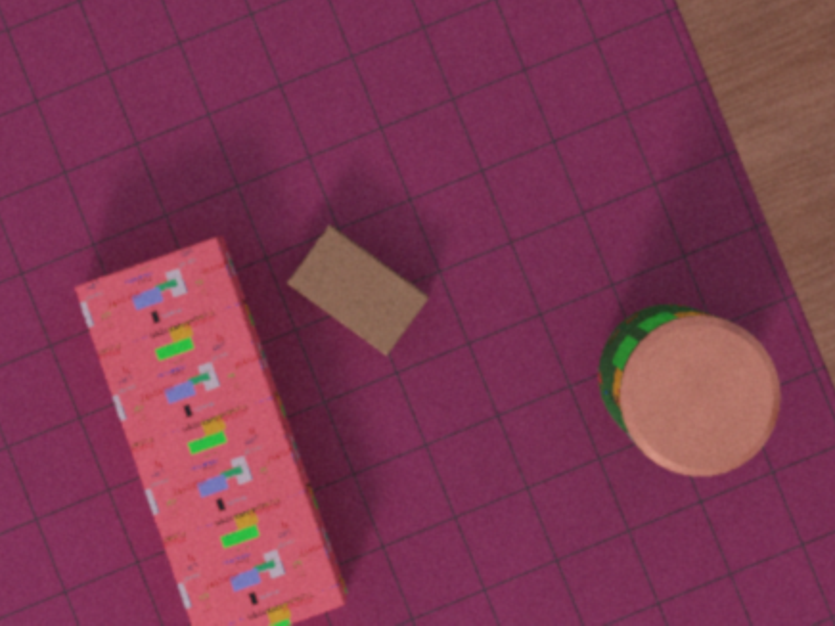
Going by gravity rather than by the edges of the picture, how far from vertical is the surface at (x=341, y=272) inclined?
~90 deg.

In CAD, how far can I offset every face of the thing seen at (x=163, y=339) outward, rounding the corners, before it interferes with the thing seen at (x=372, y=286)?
~1.0 inches.

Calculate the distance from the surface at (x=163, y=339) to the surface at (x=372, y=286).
~4.3 inches.

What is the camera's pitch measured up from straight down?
~3 deg.

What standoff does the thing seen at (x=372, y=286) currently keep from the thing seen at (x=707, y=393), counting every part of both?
~3.7 inches.

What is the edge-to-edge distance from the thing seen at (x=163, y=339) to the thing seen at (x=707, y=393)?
~6.2 inches.

